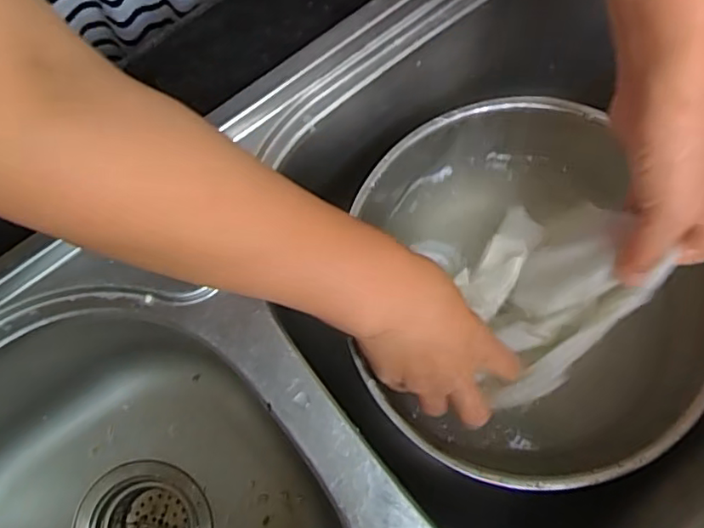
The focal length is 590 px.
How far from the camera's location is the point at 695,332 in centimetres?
45.1

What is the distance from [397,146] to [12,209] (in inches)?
11.34

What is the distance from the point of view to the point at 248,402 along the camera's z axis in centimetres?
47.4

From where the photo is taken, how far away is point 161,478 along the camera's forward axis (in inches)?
17.97

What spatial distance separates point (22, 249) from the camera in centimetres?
31.8

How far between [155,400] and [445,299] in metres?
0.26

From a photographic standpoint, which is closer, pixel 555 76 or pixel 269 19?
pixel 269 19

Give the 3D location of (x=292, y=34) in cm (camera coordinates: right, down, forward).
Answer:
(-3.7, -14.1, 36.8)

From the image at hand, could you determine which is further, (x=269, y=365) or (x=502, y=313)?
(x=502, y=313)

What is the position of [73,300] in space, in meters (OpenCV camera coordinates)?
(-0.161, 0.021, 0.330)

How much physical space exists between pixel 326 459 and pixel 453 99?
1.031 ft

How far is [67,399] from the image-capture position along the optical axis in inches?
17.68

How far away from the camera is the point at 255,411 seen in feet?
1.55

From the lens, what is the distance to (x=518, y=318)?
0.47 meters

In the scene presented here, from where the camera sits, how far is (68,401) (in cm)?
44.9

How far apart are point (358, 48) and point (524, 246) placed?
0.20m

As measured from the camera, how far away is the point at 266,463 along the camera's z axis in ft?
1.53

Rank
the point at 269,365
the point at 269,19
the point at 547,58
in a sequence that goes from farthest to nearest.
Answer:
the point at 547,58 > the point at 269,19 > the point at 269,365

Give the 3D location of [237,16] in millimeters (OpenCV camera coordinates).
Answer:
(-71, -153, 370)

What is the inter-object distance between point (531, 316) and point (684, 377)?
11.5 cm

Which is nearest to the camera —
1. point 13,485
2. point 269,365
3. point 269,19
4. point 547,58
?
point 269,365

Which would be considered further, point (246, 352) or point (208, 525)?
point (208, 525)

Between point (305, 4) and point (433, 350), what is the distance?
228 mm
